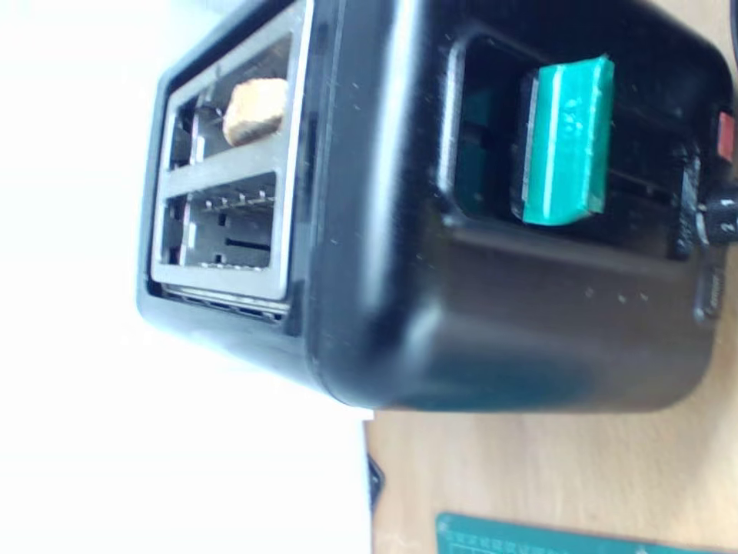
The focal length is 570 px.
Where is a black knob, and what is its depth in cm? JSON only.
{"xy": [732, 212], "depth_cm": 27.6}
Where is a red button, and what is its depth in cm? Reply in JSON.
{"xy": [726, 135], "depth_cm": 29.3}
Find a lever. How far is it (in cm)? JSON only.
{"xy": [563, 141], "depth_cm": 19.2}
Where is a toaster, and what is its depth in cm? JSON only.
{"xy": [490, 308], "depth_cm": 20.1}
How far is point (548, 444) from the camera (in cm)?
41.7
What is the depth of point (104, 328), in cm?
41.6
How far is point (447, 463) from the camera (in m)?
0.50
